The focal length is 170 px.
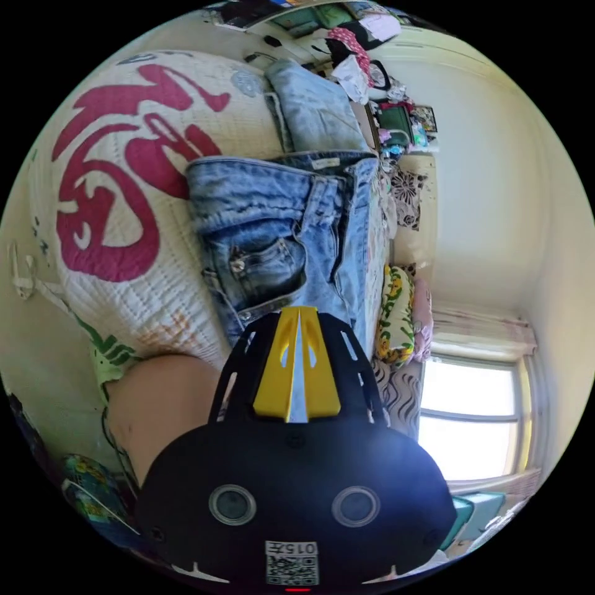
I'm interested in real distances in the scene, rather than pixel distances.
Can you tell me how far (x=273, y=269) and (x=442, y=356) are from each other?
2324mm

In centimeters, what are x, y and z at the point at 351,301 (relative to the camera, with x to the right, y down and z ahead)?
(13.2, -0.4, 43.8)

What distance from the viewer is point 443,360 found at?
5.076 feet

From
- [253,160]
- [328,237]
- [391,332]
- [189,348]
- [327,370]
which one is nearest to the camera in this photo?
[327,370]

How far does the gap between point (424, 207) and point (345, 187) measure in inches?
77.23

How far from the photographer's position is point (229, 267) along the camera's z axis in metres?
0.119

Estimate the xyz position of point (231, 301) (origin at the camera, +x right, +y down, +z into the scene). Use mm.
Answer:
(-57, -1, 136)

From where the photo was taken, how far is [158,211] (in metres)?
0.083

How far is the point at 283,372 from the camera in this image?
0.250ft

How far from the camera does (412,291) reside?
1503mm

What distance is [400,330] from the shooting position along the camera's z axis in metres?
1.251

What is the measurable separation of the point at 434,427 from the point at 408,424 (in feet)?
2.126

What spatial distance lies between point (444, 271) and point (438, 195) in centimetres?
96.5

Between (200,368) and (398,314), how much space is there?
149.5 centimetres

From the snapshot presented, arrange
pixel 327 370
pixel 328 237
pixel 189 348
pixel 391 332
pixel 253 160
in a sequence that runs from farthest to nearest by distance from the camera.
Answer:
pixel 391 332 → pixel 328 237 → pixel 189 348 → pixel 253 160 → pixel 327 370

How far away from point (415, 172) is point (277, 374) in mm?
2053

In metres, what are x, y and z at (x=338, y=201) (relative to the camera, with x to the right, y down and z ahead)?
(0.052, -0.140, 0.214)

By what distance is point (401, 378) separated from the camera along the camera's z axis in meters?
1.268

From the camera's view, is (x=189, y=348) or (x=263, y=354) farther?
(x=189, y=348)

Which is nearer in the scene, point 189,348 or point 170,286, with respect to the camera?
point 170,286

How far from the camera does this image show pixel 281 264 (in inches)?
5.85

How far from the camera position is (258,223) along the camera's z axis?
0.123 meters

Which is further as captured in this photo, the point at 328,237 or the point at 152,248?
the point at 328,237
